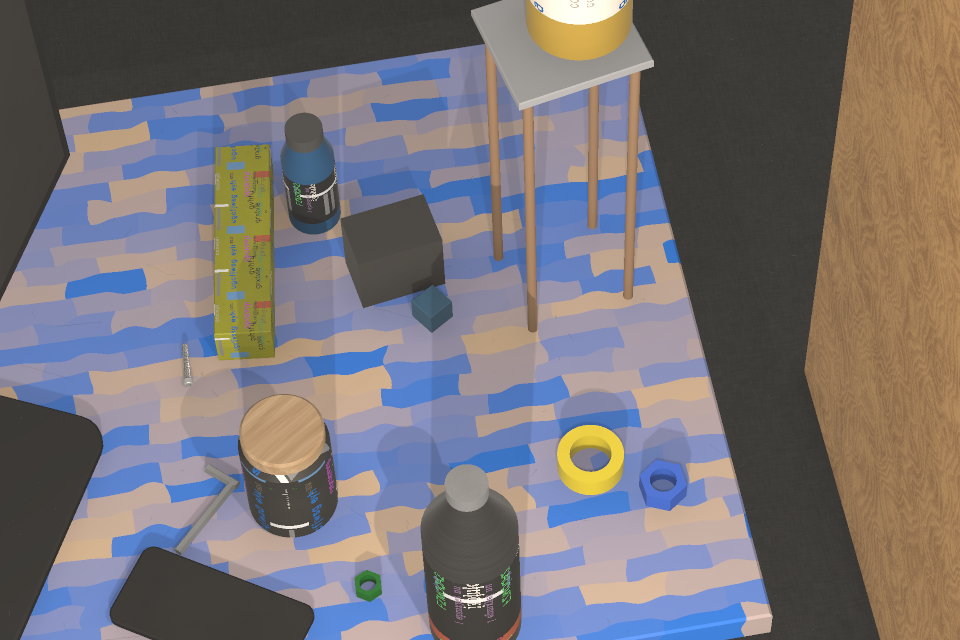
> Please give distance of the box seen at <244, 253> from the nut seen at <367, 578>. Answer in m. Tell me briefly.
approx 0.29 meters
> How far into the scene is the box seen at <244, 253>, counting from the camera? Answer in m. Tell me briefly.
Approximately 2.19 meters.
> Any idea how far the point at <190, 614> is from the cube seen at <432, 308>? Answer in m. Tell me briefly.
It's about 0.32 meters.
> I'm trying to figure out if the nut seen at <367, 578> or the point at <784, 13> is closer to the camera. Which? Tell me briefly.
The nut seen at <367, 578> sits closer.
> What's the camera's distance to the hex key seen at <211, 508>? Answer in m. Tell me briefly.
Roughly 2.10 meters from the viewpoint.
> i need the depth for the cube seen at <432, 308>
Answer in m. Tell me briefly.
It's 2.17 meters away.
> How far does the point at <24, 419> sit from the hex key seen at <211, 508>? Answer in m. Tell me briefly.
Estimated: 0.17 meters.
> From where this photo was taken, how far away is the point at <494, 493>? Answer in m. Tell me briefly.
1.92 meters from the camera.
